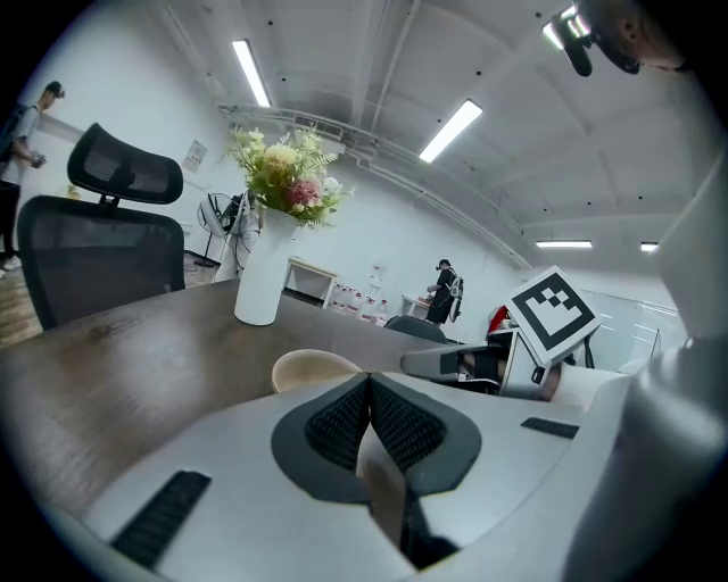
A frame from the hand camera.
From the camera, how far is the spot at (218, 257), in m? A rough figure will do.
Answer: 2.74 m
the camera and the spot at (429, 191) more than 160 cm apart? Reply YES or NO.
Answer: YES
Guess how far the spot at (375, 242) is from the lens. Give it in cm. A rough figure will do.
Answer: 325 cm
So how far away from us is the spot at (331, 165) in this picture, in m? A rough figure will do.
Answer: 2.91 m
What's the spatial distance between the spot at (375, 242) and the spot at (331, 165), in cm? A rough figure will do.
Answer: 179 cm
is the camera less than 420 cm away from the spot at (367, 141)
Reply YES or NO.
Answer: YES
